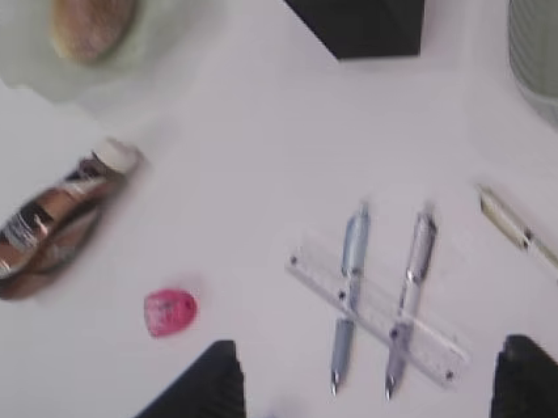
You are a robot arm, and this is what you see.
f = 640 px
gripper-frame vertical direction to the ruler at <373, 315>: down
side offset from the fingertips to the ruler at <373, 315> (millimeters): 12 right
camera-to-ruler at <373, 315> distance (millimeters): 477
